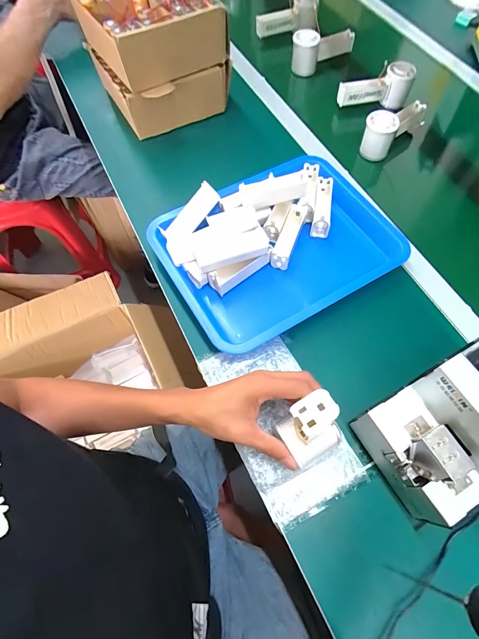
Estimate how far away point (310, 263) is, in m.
0.431
